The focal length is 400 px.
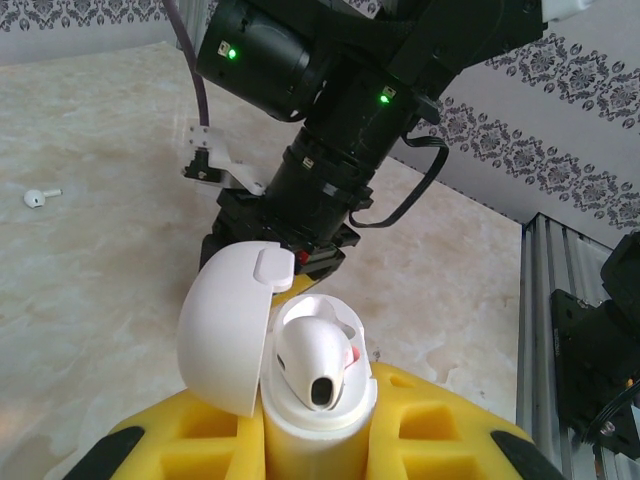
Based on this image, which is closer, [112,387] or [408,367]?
[112,387]

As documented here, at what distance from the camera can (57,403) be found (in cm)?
23.9

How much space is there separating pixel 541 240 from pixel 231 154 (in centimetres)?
47.7

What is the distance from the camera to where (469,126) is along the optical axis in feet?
2.112

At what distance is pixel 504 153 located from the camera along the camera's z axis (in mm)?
641

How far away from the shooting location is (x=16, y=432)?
222 millimetres

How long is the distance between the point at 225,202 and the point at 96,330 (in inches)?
5.46

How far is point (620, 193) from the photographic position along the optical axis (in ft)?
1.962

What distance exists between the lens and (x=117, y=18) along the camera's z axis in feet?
2.053

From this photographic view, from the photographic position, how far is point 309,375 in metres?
0.062

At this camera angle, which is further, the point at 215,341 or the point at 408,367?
the point at 408,367

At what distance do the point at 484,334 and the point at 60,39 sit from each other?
684 millimetres

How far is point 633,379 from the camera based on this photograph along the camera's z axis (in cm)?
39.1

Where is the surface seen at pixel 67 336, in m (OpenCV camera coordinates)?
(-0.171, 0.065, 0.272)

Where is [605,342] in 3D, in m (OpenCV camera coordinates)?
(0.283, 0.096, 0.377)

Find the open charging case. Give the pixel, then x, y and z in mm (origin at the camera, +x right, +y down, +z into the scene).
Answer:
(240,340), at (-11, 15, 60)

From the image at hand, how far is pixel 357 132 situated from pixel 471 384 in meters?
0.254

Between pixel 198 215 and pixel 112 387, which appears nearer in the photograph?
pixel 112 387
